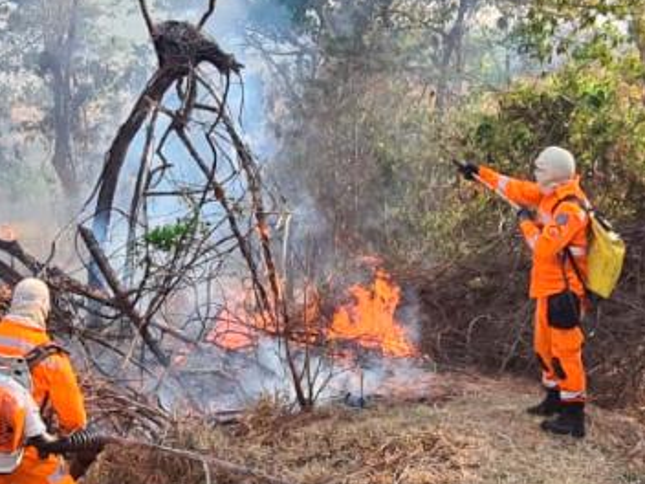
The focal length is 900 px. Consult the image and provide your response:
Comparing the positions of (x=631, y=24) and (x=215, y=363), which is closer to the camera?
(x=215, y=363)

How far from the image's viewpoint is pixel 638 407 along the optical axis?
787cm

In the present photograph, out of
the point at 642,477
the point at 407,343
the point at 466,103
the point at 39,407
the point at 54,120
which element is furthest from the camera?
the point at 54,120

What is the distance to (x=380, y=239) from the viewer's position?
11714mm

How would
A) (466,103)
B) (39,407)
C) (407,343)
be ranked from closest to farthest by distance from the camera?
(39,407)
(407,343)
(466,103)

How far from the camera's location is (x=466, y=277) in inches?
358

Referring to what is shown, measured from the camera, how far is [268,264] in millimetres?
6572

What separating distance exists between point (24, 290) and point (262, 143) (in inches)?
401

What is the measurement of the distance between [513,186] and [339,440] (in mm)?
2063

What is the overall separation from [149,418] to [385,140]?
7461 mm

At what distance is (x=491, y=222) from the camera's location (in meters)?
9.26

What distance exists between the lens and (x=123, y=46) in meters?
15.5

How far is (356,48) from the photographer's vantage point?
48.2 feet

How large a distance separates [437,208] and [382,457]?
6043 mm

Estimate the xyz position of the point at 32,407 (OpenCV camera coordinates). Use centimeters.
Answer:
(-140, 80, 423)

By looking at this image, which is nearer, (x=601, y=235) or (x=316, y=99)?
(x=601, y=235)

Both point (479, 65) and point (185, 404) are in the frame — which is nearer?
point (185, 404)

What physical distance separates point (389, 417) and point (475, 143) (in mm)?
4210

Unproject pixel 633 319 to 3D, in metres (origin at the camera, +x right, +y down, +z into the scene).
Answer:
(2.68, 0.68, 8.00)

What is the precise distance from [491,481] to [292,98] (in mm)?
10248

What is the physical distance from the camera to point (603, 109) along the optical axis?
29.0 ft

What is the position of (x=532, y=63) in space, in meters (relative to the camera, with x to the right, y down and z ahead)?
(3.58, -3.06, 15.77)

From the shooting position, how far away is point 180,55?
6736 mm
